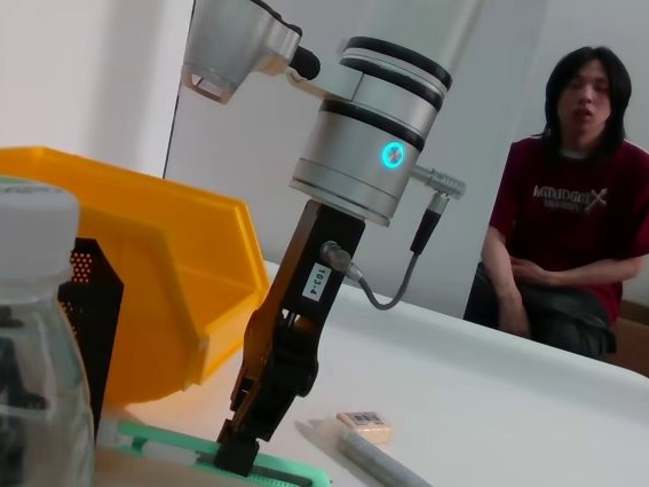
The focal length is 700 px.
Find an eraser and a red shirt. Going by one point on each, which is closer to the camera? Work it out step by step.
Eraser: at (371, 426), depth ≈ 45.9 cm
Red shirt: at (564, 212), depth ≈ 209.8 cm
Compare the depths: 45.9 < 209.8
Closer to the camera: eraser
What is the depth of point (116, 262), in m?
0.400
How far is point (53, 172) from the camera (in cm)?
55.0
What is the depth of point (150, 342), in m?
0.406
